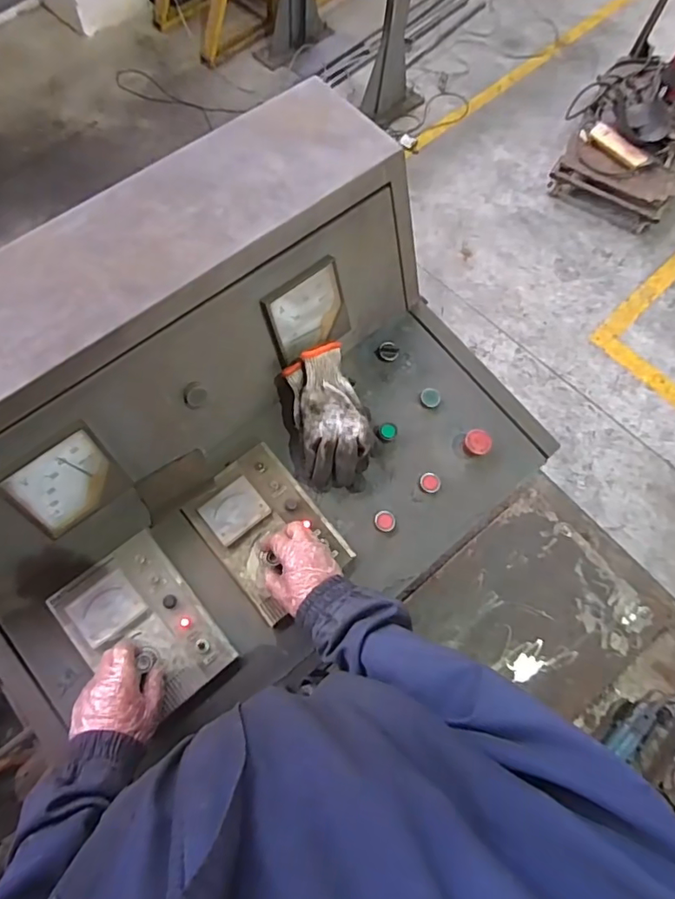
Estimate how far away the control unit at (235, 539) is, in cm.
71.0
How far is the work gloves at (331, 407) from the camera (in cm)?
75.1
